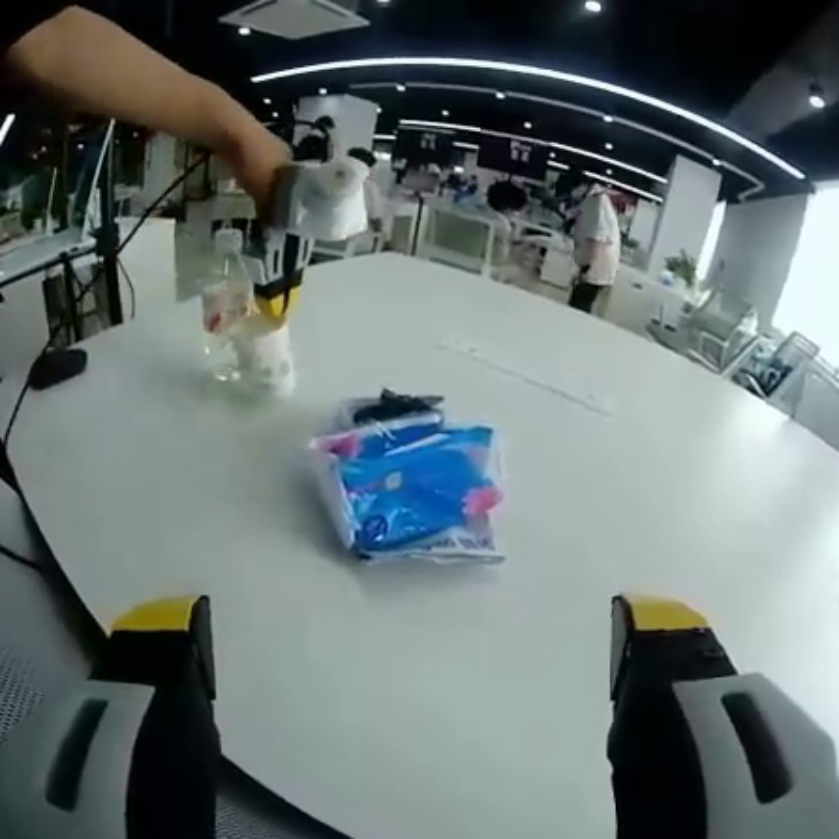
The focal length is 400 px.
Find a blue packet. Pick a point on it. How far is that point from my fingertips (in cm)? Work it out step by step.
Where the fingertips would meet: pixel (445, 591), depth ≈ 12.8 cm
Blue packet: pixel (417, 490), depth ≈ 29.3 cm
Ahead = object depth - fingertip depth = 29.3 - 12.8 = 16.5 cm
Right of the fingertips ≈ -0.7 cm
Down from the fingertips ≈ -1.0 cm
Distance = √(ahead² + right² + down²) = √(16.5² + (-0.7)² + (-1.0)²) = 16.5 cm
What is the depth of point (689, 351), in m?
1.956
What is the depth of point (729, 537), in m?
0.344
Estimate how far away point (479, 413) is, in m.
0.470
